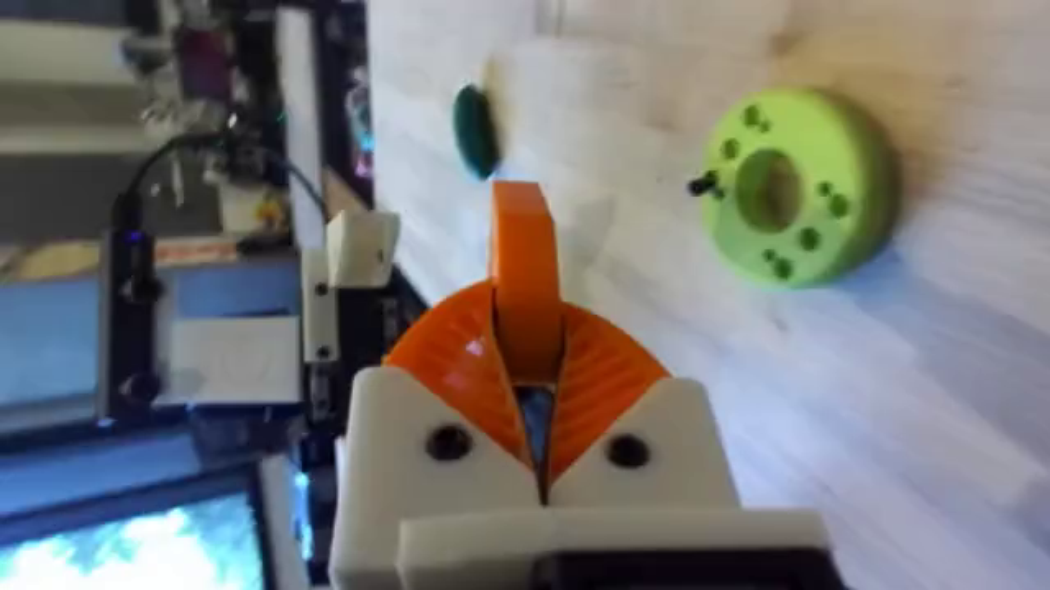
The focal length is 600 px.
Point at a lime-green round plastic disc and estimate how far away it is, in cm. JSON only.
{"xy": [796, 131], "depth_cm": 24.5}
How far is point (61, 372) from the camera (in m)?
3.133
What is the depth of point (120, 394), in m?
0.369
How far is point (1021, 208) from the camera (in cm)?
19.6
